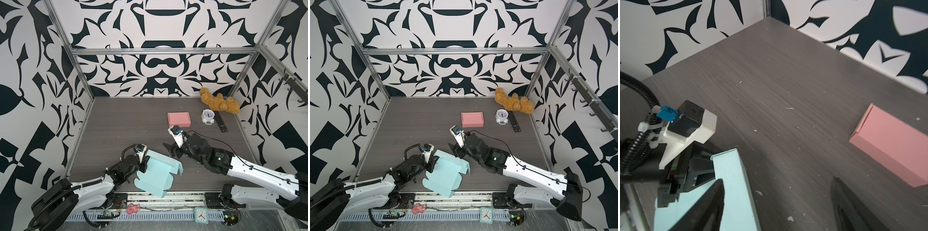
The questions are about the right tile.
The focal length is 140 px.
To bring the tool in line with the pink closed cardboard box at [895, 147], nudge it right.
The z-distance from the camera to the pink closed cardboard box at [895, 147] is 32 cm.
